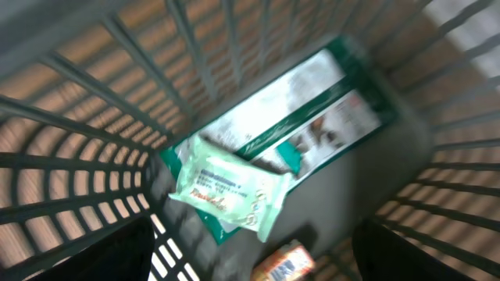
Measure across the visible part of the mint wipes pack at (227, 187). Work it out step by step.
Physical size ≈ 12.8 cm
Edge pixels: (181, 168), (280, 209)
Apparent size = √((280 - 181)² + (209 - 168)²) = 107 px
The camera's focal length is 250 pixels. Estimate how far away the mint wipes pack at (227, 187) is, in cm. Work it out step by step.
Distance = focal length × physical size / apparent size = 250 × 12.8 / 107 = 29.9 cm
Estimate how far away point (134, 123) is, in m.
0.24
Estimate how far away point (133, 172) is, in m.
0.30
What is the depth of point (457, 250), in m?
0.20
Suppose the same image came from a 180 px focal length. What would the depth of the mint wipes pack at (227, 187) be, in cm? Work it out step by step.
Distance = focal length × physical size / apparent size = 180 × 12.8 / 107 = 21.5 cm
